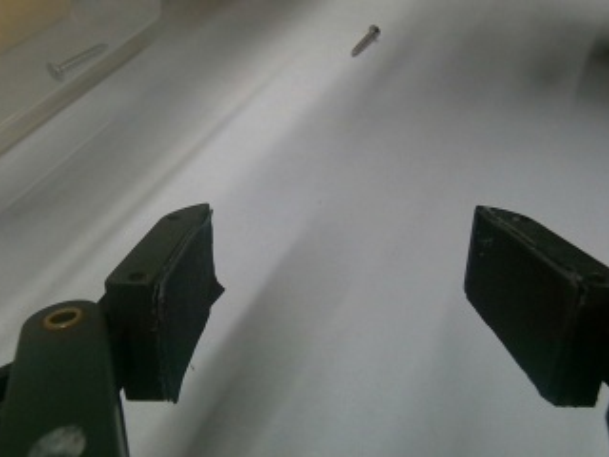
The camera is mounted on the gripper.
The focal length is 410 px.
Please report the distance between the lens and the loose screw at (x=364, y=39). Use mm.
232 millimetres
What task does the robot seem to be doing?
Probably picking up screws.
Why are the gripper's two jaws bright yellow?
They aren't yellow; they're black.
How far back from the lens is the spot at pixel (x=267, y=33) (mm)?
220 millimetres
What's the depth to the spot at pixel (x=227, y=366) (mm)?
135 millimetres
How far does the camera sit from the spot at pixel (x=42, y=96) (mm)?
174 millimetres
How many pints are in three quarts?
Six pints.
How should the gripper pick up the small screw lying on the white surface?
Come down slowly from above and close the jaws gently across its shaft.
